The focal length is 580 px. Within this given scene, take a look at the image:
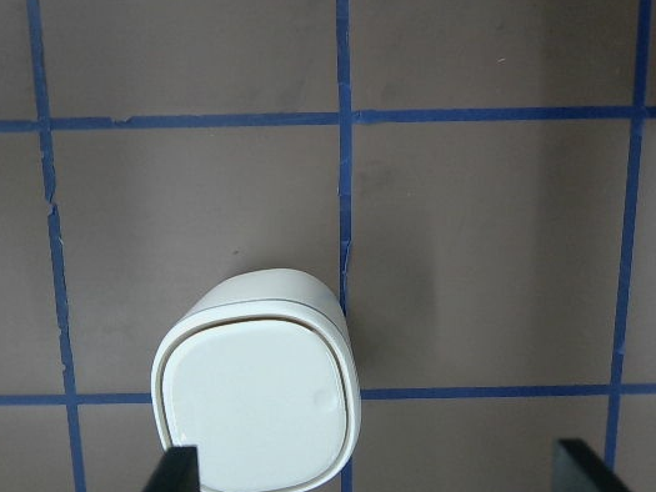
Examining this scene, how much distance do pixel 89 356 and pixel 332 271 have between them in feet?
0.738

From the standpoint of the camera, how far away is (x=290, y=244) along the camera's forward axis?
488mm

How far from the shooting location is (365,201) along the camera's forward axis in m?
0.481

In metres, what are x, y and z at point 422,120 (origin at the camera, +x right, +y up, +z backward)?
(0.077, 0.102, -0.469)

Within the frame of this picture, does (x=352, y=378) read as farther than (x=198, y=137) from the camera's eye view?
No

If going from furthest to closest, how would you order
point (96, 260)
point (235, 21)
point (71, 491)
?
point (71, 491), point (96, 260), point (235, 21)

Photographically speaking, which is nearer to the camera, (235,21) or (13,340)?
(235,21)

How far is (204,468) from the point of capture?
0.370 meters

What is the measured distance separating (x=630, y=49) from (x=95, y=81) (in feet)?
1.413

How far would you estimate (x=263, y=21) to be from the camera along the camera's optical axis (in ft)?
1.501

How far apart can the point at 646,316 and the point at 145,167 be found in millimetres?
444

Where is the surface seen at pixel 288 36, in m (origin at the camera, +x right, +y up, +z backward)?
(-0.032, 0.167, -0.459)

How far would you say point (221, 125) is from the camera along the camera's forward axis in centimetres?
47.1

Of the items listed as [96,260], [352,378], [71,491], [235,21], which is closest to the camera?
[352,378]

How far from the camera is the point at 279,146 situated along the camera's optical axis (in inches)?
18.65

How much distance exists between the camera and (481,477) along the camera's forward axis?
52.0 cm

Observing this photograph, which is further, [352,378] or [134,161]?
[134,161]

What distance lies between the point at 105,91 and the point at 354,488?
1.323ft

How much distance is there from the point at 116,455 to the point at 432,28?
1.497 feet

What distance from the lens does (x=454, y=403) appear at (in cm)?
50.9

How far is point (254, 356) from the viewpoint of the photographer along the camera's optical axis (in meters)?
0.359

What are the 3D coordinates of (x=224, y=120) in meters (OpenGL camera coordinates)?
(-0.084, 0.102, -0.470)

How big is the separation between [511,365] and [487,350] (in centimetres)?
2.5
